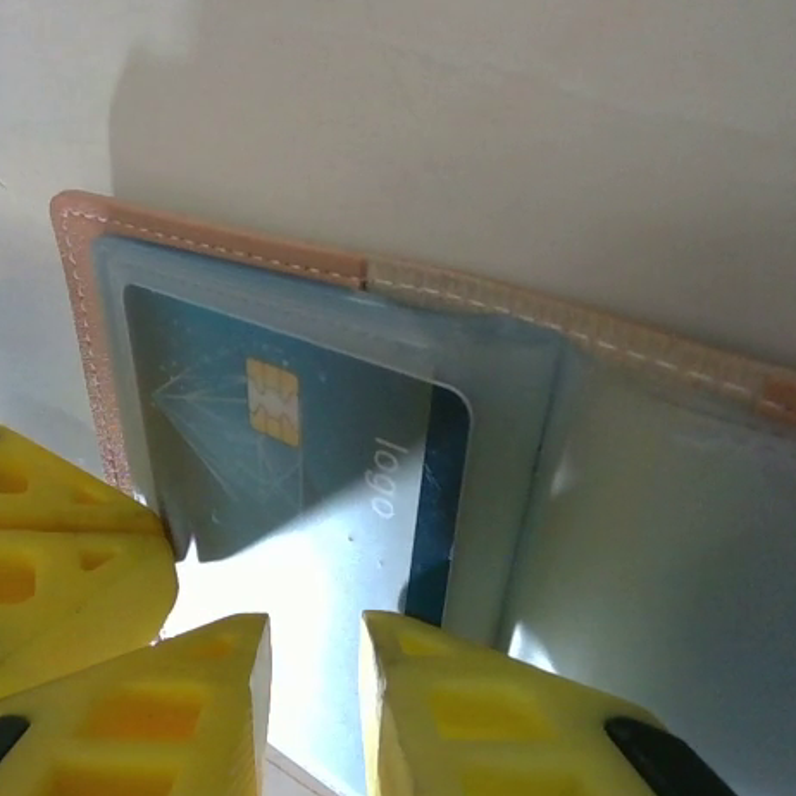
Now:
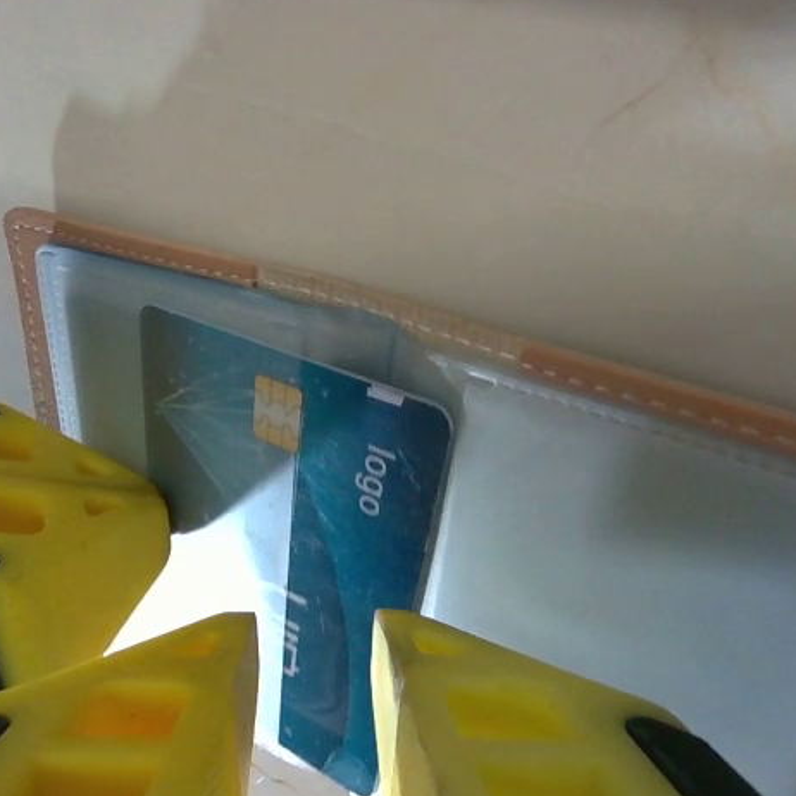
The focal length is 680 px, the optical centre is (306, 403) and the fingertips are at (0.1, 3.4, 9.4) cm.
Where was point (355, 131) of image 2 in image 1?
[552, 80]
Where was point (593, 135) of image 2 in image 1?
out of view
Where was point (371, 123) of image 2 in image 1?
[580, 67]
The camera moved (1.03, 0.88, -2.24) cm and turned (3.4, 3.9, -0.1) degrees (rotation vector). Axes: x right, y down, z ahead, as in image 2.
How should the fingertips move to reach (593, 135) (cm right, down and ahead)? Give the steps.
Same point in image 1: out of view, so can't triangulate
Estimated depth ≈ 7.5 cm
Right of the camera = (x - centre x) * depth / focal length = (593 - 306) * 7.5 / 680 = 3.2 cm
Down from the camera = (y - centre y) * depth / focal length = (135 - 403) * 7.5 / 680 = -3.0 cm
From the fingertips = (right, down, depth) - fingertips = (3.2, -3.0, 7.5) - (0.1, 3.4, 9.4) = (3.1, -6.4, -1.9) cm
Between the fingers? no
